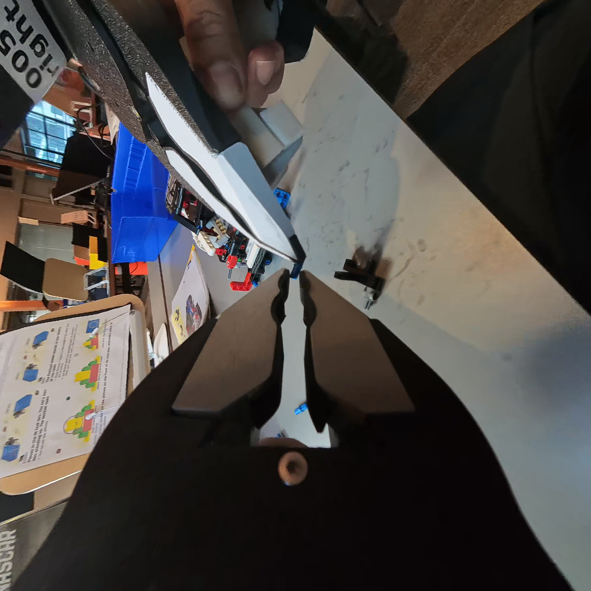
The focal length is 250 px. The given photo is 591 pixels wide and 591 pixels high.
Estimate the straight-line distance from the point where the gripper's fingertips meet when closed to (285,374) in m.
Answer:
0.126

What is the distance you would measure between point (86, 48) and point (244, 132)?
0.079 m

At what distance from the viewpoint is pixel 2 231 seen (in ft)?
15.600

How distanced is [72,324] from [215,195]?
60.5 centimetres

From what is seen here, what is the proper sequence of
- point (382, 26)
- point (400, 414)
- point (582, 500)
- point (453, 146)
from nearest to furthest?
point (400, 414)
point (582, 500)
point (453, 146)
point (382, 26)

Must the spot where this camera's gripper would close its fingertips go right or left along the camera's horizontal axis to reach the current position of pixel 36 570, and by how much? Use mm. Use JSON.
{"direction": "left", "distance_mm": 43}

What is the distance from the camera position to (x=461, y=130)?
200 mm

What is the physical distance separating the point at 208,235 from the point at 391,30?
1.127 m

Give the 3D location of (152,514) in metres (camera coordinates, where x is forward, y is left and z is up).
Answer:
(0.044, 0.025, -0.039)

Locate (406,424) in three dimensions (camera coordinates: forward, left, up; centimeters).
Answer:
(6.1, -2.7, -3.2)

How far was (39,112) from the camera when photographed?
4137 mm

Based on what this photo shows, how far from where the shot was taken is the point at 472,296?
12.2cm

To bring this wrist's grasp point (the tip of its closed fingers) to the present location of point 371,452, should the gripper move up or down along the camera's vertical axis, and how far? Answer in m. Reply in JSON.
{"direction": "down", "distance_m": 0.048}

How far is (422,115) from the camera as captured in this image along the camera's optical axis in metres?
0.232

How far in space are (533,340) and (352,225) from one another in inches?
4.62

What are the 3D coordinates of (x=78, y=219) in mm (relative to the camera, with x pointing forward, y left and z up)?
(4932, 4313, 1521)

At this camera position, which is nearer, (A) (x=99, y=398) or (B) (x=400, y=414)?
(B) (x=400, y=414)

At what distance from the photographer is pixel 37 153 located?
191.71 inches

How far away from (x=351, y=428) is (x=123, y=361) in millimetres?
575

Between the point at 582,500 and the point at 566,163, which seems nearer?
the point at 582,500

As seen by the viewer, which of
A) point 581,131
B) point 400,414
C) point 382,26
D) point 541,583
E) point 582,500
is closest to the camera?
point 541,583

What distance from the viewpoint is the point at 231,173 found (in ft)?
0.368

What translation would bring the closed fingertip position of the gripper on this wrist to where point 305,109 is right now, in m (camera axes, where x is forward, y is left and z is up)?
(0.067, -0.009, 0.150)

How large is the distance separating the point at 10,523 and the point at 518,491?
2.025 ft

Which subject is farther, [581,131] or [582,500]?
[581,131]

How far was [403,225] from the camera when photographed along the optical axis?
15.0 cm

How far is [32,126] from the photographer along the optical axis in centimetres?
453.5
